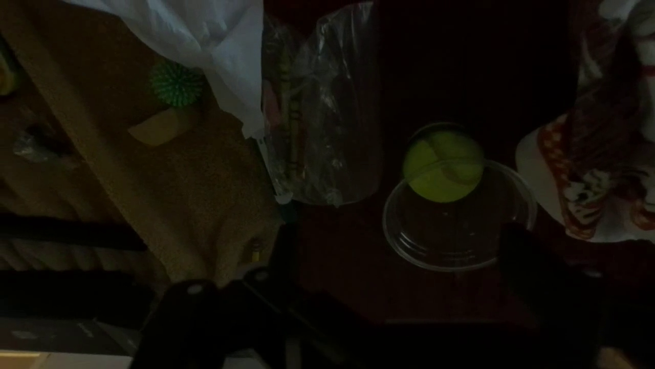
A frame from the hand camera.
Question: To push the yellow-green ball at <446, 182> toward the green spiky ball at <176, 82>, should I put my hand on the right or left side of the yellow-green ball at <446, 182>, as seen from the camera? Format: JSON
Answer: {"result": "right"}

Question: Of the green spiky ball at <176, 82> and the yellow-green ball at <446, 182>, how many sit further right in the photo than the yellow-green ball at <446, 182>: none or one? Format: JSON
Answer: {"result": "none"}

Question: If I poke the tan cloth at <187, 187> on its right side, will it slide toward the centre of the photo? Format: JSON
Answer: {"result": "no"}

